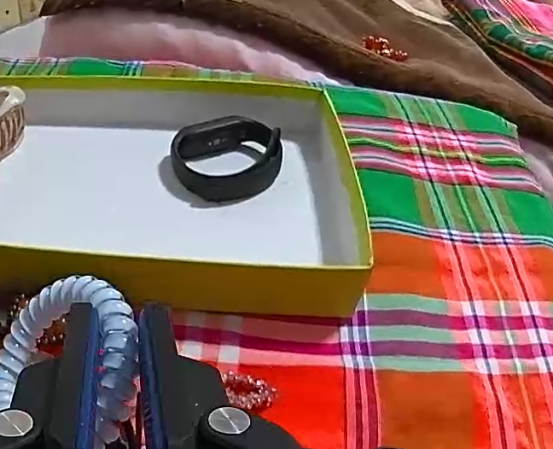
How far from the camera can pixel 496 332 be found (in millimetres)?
239

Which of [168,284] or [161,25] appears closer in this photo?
[168,284]

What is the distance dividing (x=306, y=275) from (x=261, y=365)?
0.134ft

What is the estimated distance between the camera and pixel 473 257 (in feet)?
0.91

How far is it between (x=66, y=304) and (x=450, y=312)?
7.19 inches

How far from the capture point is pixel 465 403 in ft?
0.68

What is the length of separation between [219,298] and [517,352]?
14.7cm

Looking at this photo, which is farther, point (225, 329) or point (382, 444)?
point (225, 329)

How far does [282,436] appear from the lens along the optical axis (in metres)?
0.08

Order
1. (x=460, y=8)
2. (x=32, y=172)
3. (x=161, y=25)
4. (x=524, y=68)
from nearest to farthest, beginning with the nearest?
(x=32, y=172) < (x=161, y=25) < (x=524, y=68) < (x=460, y=8)

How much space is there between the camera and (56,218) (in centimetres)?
25.2

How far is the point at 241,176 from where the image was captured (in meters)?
0.27

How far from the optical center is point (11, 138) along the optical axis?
0.28 m

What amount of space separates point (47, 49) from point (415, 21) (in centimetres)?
45.7

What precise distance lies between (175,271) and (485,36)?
60.9 centimetres

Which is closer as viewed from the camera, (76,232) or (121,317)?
(121,317)

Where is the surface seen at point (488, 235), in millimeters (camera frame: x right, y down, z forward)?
(126, 8, 292)

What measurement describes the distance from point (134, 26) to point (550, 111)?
44.7 cm

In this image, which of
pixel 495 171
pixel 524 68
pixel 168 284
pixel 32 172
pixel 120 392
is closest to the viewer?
pixel 120 392

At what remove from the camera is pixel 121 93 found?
313 millimetres

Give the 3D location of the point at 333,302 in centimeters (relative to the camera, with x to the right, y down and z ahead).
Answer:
(2.6, 3.3, 22.7)

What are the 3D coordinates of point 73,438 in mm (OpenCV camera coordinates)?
(-29, 34, 73)

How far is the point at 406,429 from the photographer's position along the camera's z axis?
196mm
